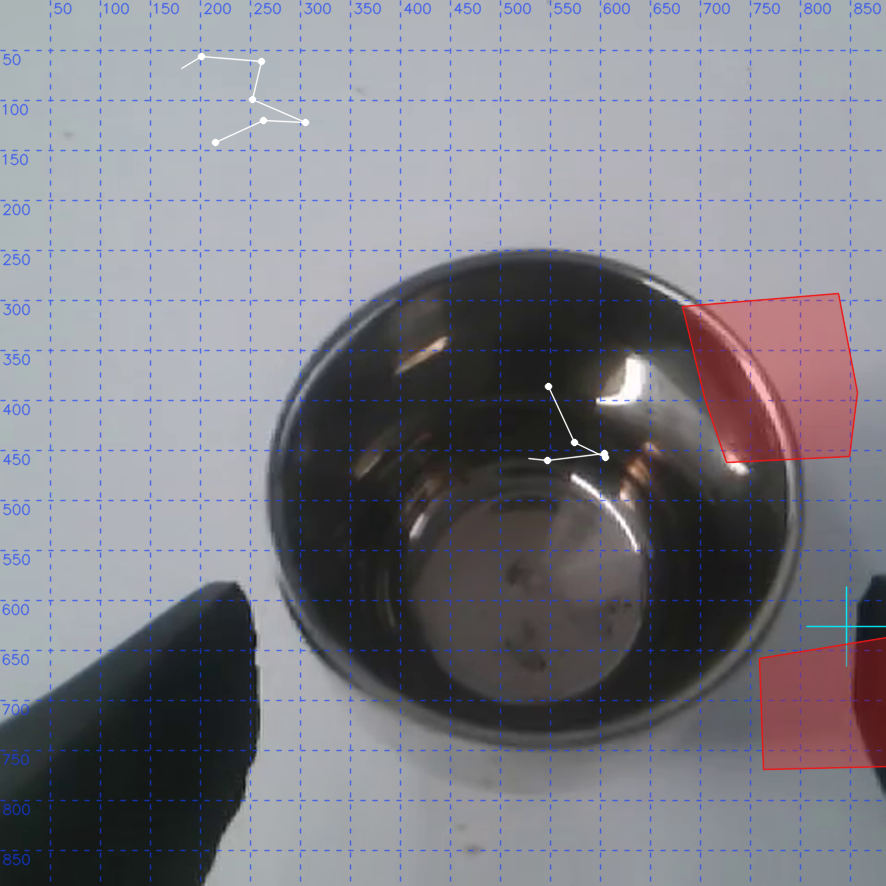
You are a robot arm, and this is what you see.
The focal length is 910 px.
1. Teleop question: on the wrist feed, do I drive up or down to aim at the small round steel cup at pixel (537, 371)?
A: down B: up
B
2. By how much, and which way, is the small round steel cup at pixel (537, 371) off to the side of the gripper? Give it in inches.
left by 0.1 inches
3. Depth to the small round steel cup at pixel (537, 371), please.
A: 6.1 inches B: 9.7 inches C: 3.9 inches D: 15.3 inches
A
